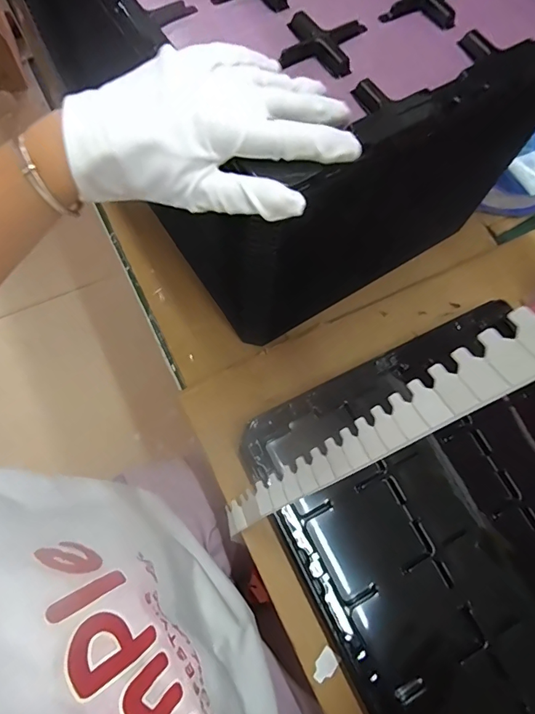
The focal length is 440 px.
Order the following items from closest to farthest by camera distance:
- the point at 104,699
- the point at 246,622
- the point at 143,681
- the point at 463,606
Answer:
the point at 104,699 → the point at 143,681 → the point at 463,606 → the point at 246,622

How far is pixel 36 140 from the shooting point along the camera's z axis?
0.273 m

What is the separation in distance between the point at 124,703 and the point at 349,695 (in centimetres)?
25.1

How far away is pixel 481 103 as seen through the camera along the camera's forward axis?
343 mm

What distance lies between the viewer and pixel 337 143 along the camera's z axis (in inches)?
11.16

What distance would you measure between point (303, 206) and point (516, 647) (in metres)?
0.429

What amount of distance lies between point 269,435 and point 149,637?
0.691ft

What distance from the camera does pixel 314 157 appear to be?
28.3cm

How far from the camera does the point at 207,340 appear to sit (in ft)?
1.716

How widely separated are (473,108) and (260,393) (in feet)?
1.072

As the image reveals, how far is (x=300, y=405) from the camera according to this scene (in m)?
0.457

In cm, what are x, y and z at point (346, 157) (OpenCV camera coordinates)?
(5.0, -12.8, 28.7)

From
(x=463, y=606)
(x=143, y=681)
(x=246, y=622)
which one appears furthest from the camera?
(x=246, y=622)

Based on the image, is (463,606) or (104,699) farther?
(463,606)

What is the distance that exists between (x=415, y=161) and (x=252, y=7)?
177mm

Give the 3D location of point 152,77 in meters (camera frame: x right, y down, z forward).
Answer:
(-0.073, -0.176, 0.276)

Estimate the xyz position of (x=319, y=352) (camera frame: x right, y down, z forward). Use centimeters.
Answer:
(5.9, -0.5, 51.8)

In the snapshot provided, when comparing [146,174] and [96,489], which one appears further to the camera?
[96,489]

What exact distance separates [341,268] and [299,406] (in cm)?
16.3

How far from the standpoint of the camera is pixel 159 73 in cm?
27.5

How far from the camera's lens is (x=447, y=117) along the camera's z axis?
1.082 feet

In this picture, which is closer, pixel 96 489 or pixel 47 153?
pixel 47 153

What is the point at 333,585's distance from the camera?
0.402 metres
